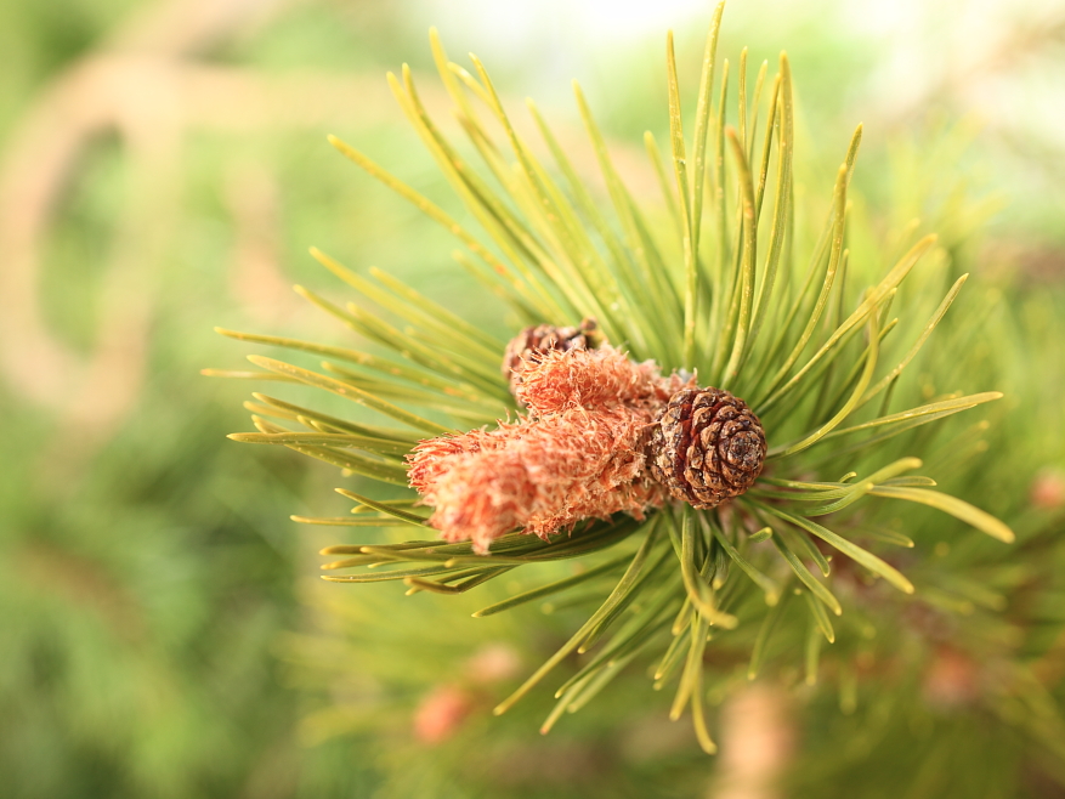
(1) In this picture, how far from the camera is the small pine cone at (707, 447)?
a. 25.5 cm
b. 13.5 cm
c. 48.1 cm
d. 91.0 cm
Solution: b
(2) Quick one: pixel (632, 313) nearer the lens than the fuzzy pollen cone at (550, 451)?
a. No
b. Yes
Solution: a
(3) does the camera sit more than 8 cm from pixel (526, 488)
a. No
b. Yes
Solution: b
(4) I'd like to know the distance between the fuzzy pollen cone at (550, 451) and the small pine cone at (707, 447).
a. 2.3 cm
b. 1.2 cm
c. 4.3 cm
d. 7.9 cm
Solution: a
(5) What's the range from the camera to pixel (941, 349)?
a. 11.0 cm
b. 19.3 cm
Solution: b
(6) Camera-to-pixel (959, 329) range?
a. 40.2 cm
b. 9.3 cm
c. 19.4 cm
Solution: c
